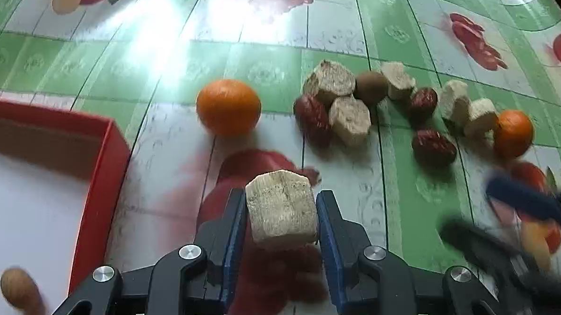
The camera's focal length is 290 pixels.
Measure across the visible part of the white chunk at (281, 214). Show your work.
Physical size ≈ 3.1 cm
Opposite edges: (275, 171), (287, 249)
Apparent size = sqrt((287 - 275)^2 + (249 - 171)^2) = 79 px
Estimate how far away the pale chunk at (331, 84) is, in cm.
16.5
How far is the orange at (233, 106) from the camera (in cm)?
15.0
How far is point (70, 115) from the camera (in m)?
0.123
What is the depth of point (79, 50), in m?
0.189
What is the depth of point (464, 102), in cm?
16.2
